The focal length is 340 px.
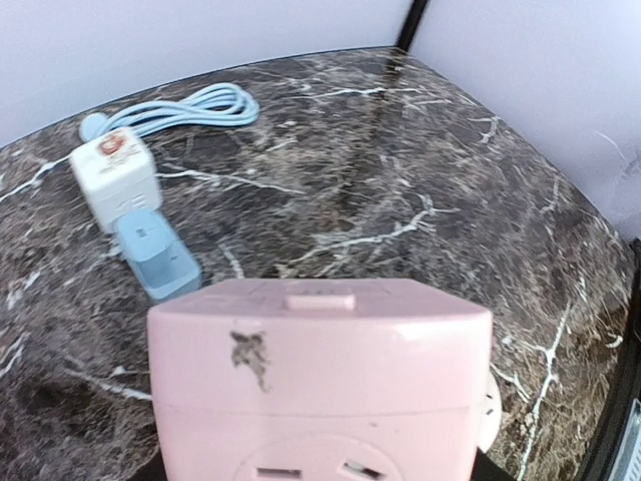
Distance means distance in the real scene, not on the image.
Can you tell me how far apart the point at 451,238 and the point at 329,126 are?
0.702 feet

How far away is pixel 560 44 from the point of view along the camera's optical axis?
1.608ft

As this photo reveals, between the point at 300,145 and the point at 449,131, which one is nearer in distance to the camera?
the point at 300,145

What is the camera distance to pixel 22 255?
245mm

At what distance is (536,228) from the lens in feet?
1.379

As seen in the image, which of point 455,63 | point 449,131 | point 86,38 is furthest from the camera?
point 455,63

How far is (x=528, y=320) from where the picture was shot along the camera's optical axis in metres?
0.323

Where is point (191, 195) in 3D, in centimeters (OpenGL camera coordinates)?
(-11.9, 4.5, -32.6)

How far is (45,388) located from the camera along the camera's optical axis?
0.627ft

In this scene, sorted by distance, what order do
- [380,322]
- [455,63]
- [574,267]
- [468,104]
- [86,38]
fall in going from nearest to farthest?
1. [380,322]
2. [86,38]
3. [574,267]
4. [468,104]
5. [455,63]

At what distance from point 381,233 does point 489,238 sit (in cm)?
14.9

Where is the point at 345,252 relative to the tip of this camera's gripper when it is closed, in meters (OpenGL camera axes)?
(0.029, 0.044, -0.232)

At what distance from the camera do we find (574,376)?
0.951 ft

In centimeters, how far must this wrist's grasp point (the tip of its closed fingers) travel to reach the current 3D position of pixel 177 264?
19.4

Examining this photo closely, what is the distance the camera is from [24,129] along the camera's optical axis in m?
0.345

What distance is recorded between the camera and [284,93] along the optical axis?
47.0 cm

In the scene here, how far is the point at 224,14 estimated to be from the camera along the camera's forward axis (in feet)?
1.447

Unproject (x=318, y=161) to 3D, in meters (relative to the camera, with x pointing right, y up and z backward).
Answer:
(0.008, 0.093, -0.393)

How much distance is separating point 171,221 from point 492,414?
32.6cm

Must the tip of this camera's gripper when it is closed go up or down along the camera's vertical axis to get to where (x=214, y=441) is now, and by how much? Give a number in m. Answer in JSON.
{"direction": "up", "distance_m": 0.022}

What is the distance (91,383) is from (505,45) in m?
0.880

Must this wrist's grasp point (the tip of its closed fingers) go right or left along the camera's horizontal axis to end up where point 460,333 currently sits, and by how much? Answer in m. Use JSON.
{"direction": "right", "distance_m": 0.020}

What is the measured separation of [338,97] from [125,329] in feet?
1.402

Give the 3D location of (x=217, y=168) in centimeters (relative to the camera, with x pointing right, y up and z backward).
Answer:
(-10.1, 7.8, -35.5)

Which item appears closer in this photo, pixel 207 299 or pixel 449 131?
pixel 207 299

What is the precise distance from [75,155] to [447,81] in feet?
2.289

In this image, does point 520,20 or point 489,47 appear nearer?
point 520,20
